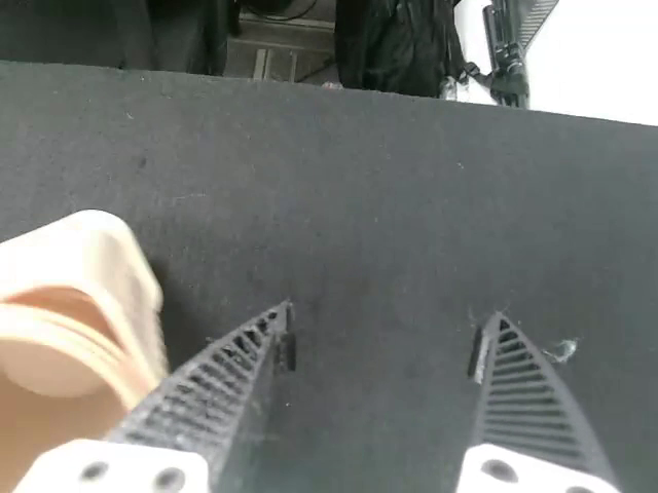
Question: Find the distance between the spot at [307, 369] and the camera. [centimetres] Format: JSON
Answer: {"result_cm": 27.2}

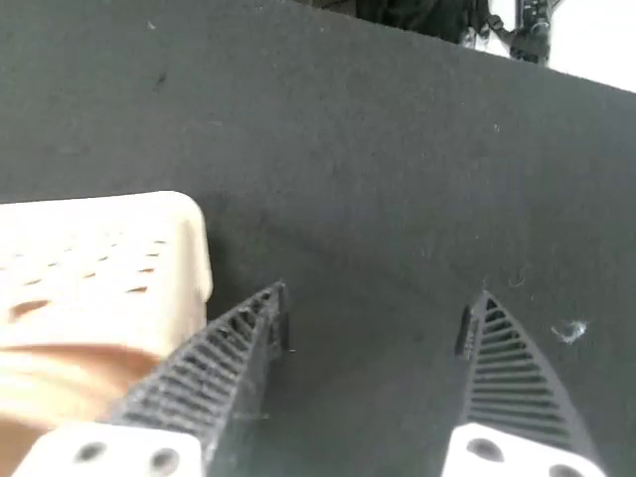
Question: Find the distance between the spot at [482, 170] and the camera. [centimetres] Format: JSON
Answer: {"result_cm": 28.9}

